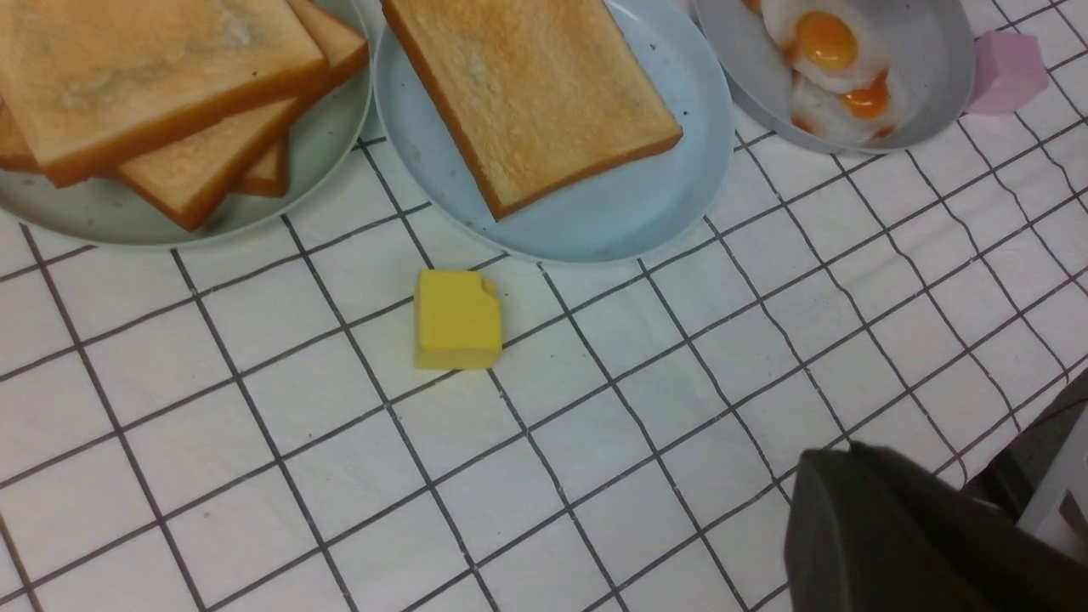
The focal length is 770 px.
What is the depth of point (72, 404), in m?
0.30
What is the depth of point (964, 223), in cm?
45.1
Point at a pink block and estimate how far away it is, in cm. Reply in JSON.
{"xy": [1008, 73], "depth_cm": 45.2}
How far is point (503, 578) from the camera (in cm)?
32.4
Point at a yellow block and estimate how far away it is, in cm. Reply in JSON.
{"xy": [456, 318], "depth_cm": 32.0}
